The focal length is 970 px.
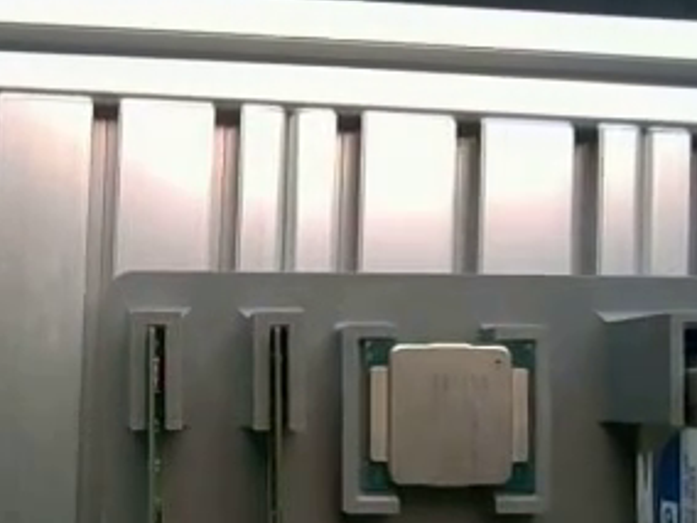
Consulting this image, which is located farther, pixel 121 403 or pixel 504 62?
pixel 504 62

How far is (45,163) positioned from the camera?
1.007 ft

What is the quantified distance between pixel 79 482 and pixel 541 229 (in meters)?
0.17

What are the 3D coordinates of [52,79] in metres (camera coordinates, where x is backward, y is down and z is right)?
(-0.311, -0.059, -0.096)

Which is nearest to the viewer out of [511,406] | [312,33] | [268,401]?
[268,401]

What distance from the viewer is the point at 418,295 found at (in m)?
0.32

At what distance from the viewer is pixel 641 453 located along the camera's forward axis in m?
0.31

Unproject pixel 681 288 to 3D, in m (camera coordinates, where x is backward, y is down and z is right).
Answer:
(-0.337, 0.010, 0.107)

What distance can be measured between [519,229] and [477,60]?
5.9 centimetres

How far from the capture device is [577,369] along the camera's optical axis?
1.065 feet

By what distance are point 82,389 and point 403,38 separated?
0.16m

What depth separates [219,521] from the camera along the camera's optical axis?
0.29 meters

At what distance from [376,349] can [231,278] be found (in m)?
0.05

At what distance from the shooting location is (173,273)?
0.30 m

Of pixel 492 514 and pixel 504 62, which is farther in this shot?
pixel 504 62

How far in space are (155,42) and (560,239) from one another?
14.8cm

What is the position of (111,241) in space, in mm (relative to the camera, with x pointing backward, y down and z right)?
(-310, -7, -77)

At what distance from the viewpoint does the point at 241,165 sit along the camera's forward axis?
32.0 centimetres

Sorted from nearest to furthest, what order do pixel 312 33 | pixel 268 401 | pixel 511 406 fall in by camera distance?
pixel 268 401
pixel 511 406
pixel 312 33

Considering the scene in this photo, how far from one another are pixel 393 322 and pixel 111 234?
9.5 centimetres

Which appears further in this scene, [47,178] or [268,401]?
[47,178]

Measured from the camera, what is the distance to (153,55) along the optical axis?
1.060 feet

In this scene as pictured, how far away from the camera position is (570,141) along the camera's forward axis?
0.34 m
